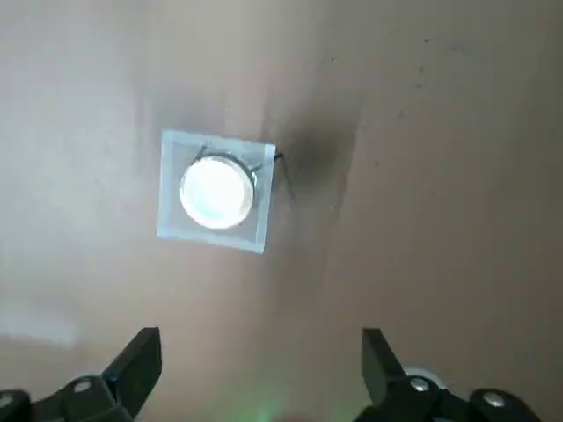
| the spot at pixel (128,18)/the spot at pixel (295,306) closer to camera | the spot at pixel (128,18) |
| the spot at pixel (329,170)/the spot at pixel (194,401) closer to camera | the spot at pixel (329,170) |
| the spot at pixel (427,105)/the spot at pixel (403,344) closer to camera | the spot at pixel (427,105) |
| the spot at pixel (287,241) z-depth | 529 millimetres |
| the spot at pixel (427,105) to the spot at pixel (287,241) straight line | 277 millimetres |
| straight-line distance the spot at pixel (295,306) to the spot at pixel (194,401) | 281 millimetres |
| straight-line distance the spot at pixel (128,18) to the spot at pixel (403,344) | 642 millimetres |
